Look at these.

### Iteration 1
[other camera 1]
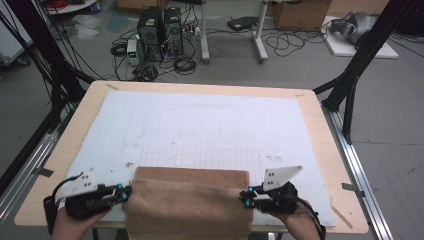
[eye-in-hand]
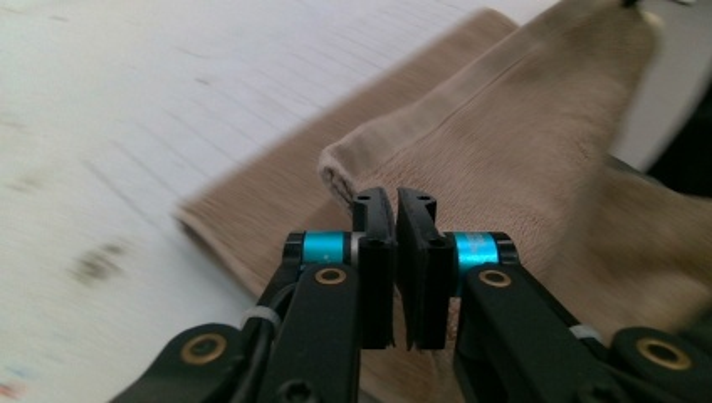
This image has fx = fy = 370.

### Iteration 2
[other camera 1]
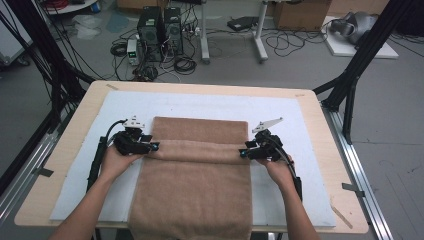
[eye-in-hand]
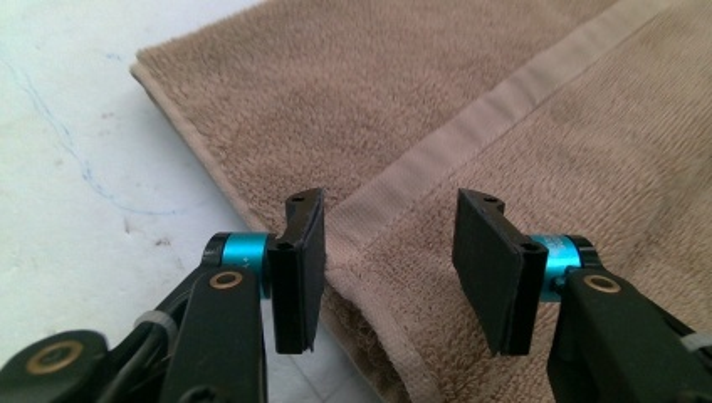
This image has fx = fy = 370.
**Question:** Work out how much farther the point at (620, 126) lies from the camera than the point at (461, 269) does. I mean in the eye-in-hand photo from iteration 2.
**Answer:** around 6.6cm

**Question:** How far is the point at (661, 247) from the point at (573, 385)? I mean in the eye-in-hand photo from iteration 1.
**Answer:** around 18.8cm

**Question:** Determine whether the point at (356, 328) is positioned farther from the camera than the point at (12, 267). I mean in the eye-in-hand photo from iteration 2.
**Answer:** no

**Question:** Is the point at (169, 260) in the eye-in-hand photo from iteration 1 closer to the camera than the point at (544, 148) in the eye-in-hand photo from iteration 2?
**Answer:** no

